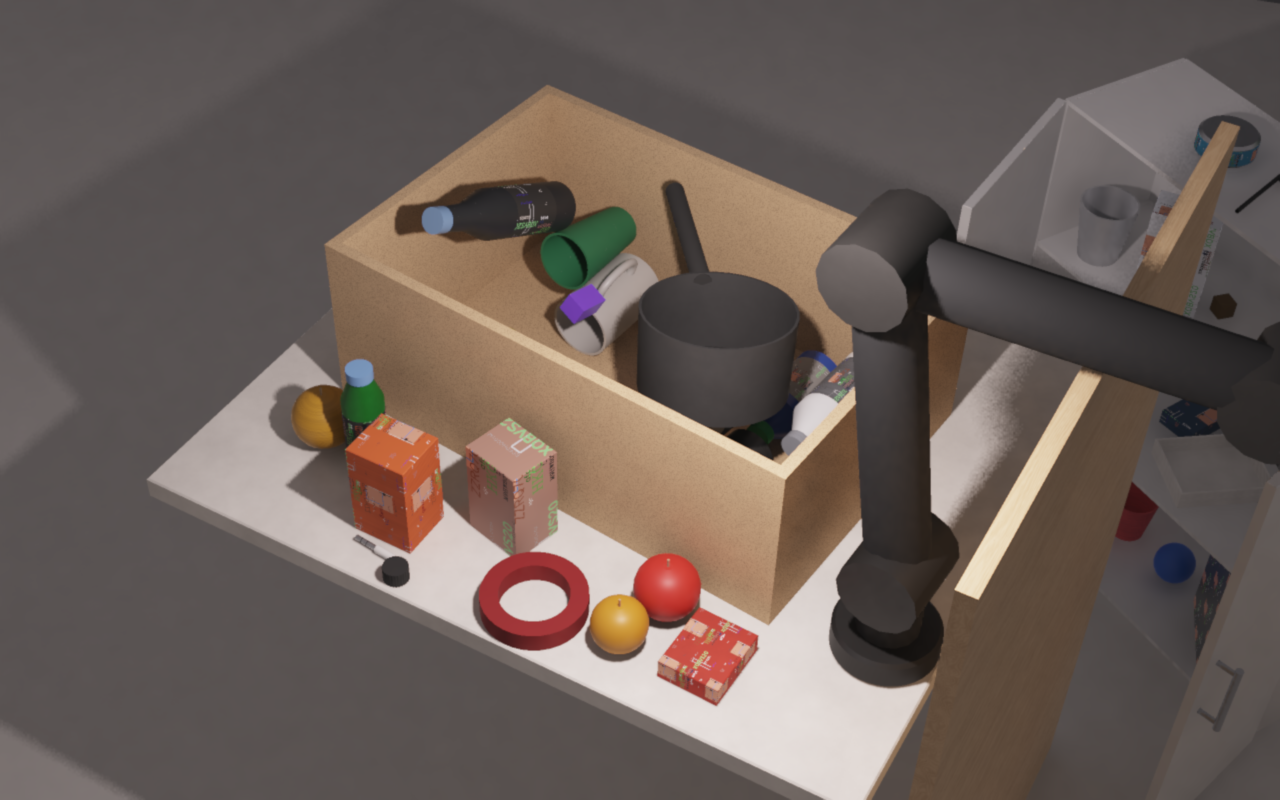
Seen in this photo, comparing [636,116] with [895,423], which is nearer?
[895,423]

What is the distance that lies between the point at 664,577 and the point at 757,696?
0.153 meters

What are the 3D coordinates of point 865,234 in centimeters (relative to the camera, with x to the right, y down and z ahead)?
(18.9, -13.9, 148.7)

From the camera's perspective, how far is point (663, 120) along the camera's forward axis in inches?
151.98

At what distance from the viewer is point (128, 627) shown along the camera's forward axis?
2.801 m

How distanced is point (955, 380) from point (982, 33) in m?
2.307

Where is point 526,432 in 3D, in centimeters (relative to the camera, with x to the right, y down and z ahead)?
(-12.0, 3.4, 187.8)

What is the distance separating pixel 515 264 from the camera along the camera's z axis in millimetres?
2275

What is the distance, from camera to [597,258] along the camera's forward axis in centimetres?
211.7

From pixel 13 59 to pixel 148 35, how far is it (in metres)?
0.301

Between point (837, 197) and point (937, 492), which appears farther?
point (837, 197)

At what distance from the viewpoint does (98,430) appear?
3.122m

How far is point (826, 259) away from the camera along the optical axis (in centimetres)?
150.5

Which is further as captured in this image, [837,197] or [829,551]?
[837,197]

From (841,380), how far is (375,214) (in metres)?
0.554

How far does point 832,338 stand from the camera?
83.47 inches

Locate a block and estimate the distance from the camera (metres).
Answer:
(582, 303), 2.059 metres

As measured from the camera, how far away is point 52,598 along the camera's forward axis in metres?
2.841
